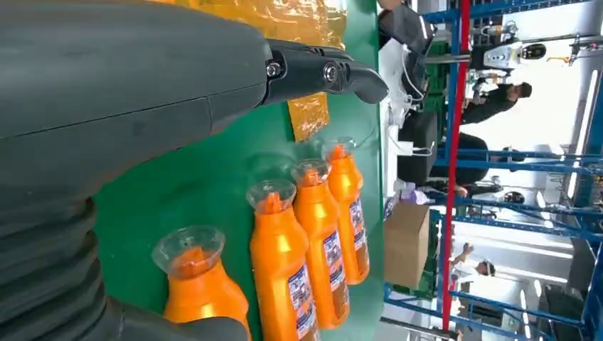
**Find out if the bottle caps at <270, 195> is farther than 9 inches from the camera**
yes

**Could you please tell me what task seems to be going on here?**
A robotic gripper appears to be handling orange bottles on a green surface.

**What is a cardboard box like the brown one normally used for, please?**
Storing or shipping items

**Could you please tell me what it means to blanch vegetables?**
Boiling briefly, then cooling in ice water

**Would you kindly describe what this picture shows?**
A dark gripper reaches over a green surface with several orange bottles, while people and blue metal frames are visible in a bright workspace behind.

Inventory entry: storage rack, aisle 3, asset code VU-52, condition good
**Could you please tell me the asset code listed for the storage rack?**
The asset code listed for the storage rack is VU-52.

